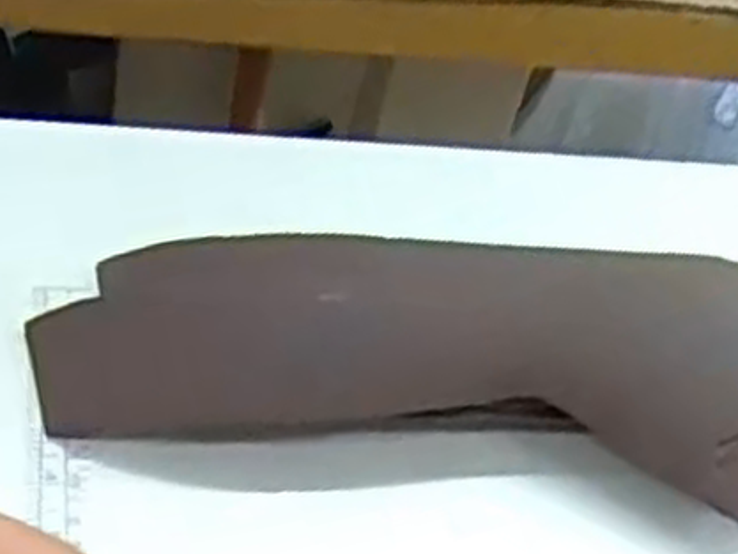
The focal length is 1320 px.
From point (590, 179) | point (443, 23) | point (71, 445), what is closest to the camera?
point (71, 445)

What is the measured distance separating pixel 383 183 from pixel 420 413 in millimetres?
173

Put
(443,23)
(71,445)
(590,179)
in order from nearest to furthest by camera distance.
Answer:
(71,445)
(590,179)
(443,23)

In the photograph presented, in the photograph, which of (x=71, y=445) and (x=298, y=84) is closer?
(x=71, y=445)

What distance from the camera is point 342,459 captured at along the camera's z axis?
19.89 inches

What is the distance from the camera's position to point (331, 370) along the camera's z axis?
0.508m

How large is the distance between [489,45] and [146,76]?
0.213m

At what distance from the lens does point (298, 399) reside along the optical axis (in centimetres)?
50.3

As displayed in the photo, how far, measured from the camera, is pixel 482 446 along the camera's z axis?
516 mm

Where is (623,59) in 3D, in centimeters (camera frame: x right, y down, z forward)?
(16.4, -14.0, 84.2)

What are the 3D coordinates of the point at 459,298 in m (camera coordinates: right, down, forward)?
(0.036, 0.009, 0.529)

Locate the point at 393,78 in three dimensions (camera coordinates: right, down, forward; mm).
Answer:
(16, -127, 843)

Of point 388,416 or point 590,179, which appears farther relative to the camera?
point 590,179

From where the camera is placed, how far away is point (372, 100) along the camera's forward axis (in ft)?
2.842

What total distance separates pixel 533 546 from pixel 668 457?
0.063 metres

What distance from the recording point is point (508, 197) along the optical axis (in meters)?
0.681

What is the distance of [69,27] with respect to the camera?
29.61 inches

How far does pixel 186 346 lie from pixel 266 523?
7.4 cm

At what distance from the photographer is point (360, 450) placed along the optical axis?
0.507m

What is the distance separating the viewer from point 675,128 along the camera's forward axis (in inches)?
39.08

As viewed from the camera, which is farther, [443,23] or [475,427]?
[443,23]

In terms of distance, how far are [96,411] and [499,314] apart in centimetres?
16.2

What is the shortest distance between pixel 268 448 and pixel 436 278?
0.317 ft
